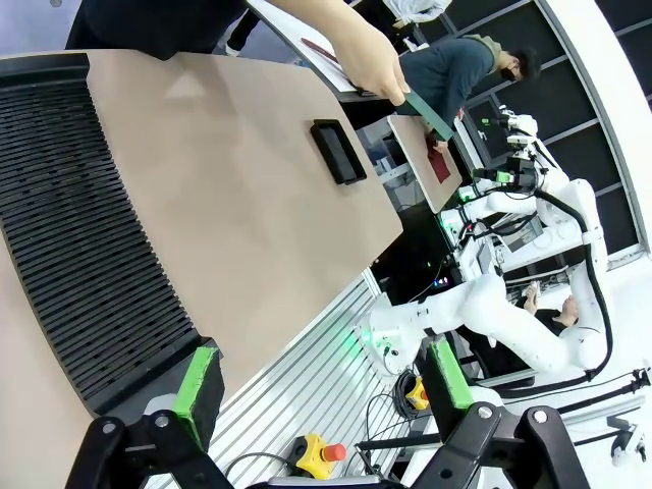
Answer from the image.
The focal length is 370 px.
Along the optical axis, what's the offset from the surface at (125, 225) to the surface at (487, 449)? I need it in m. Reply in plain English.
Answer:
Close to -0.328 m.
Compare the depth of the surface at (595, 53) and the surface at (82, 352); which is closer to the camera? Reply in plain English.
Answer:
Pretty sure it's the surface at (82, 352).
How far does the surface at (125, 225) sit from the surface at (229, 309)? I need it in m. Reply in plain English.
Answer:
Best guess: 0.200 m.
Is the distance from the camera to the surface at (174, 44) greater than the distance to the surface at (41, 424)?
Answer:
yes
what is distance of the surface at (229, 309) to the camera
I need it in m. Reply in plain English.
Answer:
Estimated at 0.538 m.
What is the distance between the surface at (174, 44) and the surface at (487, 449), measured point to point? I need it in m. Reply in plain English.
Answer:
roughly 0.742 m
